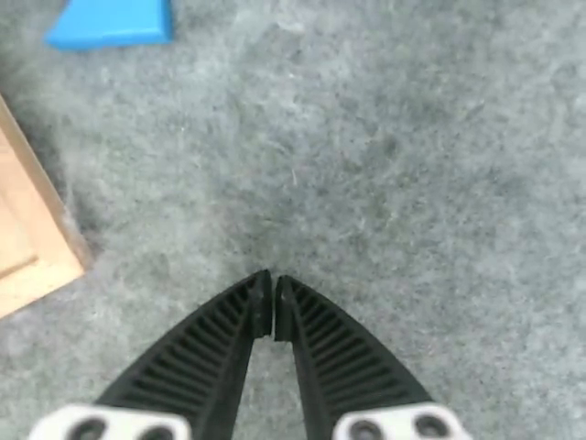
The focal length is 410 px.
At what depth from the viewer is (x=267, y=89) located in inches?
4.79

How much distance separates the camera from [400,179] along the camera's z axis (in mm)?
125

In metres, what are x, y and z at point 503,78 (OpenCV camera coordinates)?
(0.060, -0.042, 0.124)

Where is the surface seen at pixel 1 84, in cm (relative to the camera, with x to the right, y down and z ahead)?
(-8.8, -4.0, 12.1)

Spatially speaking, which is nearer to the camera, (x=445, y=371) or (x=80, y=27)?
(x=80, y=27)

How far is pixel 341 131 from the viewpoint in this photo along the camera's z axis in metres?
0.123

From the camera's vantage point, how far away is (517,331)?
13.2 cm

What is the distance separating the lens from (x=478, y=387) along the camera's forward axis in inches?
5.24

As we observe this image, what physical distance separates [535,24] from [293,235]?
95mm

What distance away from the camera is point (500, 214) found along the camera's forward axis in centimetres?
12.8

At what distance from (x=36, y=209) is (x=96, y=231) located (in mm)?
17

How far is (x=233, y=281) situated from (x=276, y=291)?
0.014 m

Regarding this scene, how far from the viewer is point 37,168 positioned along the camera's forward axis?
11.8 cm

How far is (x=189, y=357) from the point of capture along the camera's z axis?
89 mm

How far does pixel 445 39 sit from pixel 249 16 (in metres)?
0.058

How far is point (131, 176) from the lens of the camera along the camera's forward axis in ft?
0.407

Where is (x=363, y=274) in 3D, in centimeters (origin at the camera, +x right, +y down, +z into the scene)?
(1.9, 1.7, 12.8)

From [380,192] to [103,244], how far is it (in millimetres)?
86

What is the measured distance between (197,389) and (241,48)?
9.2 cm
